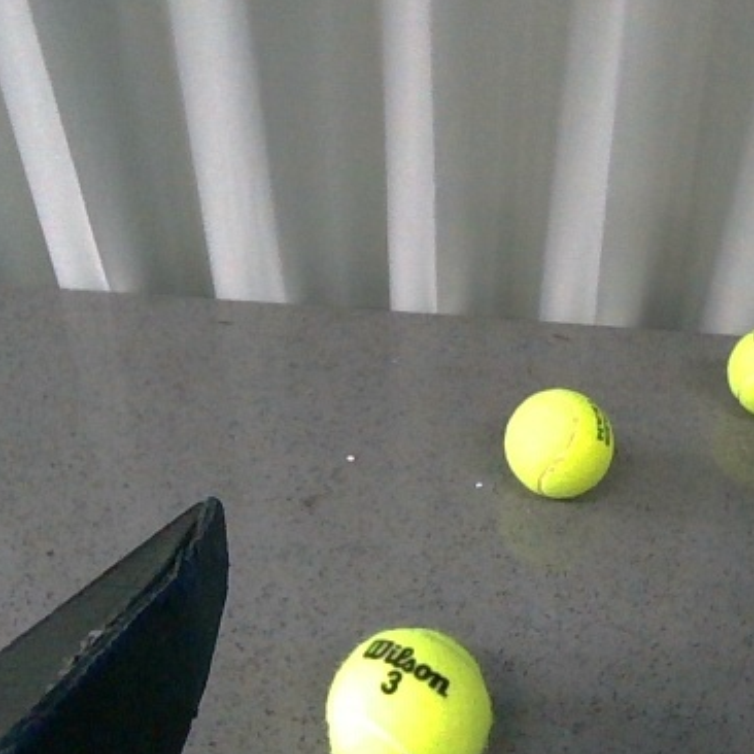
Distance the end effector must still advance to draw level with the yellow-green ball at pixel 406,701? roughly 13.2 cm
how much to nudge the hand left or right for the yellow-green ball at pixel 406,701 left: 3.7 cm
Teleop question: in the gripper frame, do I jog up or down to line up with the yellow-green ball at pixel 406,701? down
